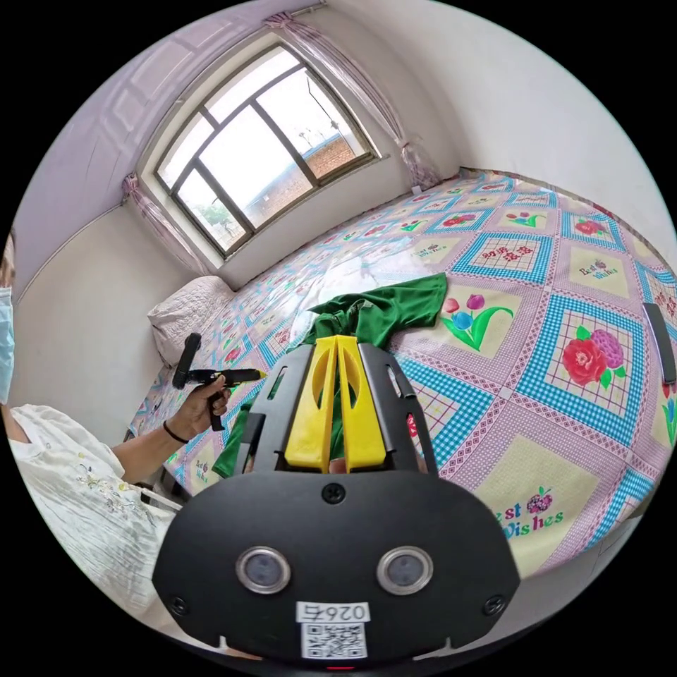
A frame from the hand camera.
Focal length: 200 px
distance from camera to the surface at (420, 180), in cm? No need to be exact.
118cm.
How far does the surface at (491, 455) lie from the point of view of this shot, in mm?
187mm.
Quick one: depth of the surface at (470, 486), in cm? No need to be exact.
18cm.
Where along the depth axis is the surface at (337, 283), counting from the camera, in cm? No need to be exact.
78cm.
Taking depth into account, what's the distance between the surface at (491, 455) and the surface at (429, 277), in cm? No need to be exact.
43cm.
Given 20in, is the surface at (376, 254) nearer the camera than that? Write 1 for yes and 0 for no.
0
